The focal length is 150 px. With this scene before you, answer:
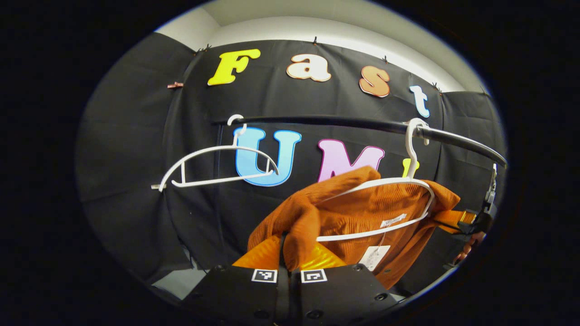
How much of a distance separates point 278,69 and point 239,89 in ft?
0.773

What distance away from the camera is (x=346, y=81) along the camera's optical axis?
586 millimetres

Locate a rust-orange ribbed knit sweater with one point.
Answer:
(362,213)

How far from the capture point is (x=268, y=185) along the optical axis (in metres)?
0.662

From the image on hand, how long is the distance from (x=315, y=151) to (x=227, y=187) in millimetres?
474

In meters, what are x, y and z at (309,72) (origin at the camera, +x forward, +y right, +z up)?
(0.597, 0.105, 0.536)

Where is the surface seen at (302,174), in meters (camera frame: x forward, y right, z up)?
(0.650, 0.062, -0.049)

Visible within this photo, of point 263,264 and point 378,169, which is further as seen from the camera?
point 378,169

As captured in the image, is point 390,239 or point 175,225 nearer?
point 390,239

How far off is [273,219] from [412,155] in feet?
0.612

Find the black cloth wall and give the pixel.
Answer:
(136,149)

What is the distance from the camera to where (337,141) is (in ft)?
2.017

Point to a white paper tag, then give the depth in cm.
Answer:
(375, 257), 16.8 cm

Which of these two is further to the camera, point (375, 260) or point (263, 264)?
point (375, 260)

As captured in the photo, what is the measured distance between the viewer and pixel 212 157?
26.46 inches

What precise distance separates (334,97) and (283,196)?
595 millimetres

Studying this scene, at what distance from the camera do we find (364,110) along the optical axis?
60.3 cm

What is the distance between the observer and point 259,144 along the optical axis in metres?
0.648

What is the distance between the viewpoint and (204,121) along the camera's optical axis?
0.652m

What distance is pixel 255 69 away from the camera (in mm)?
598
